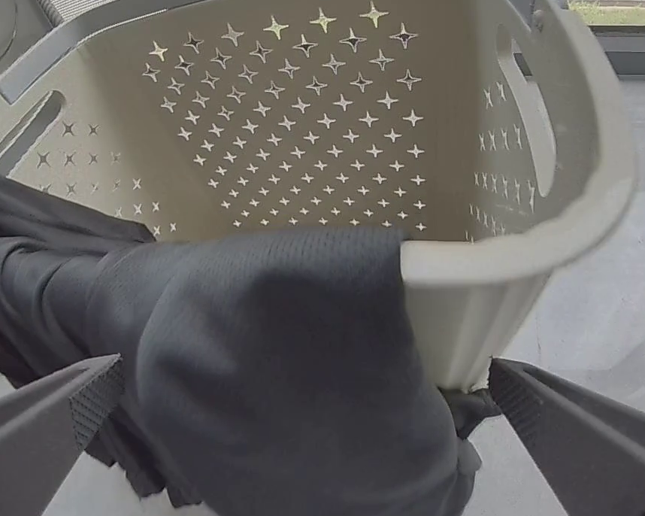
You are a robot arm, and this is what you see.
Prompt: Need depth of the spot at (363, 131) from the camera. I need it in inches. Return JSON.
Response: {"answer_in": 13.9}

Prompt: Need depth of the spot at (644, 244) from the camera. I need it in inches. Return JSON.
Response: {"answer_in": 16.2}

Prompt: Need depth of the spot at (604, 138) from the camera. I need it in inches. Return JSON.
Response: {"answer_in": 3.3}

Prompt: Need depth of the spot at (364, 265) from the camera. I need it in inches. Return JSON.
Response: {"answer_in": 3.1}

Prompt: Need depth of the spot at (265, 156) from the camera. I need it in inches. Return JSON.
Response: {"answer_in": 16.0}

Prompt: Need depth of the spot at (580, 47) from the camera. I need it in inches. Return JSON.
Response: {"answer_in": 4.0}

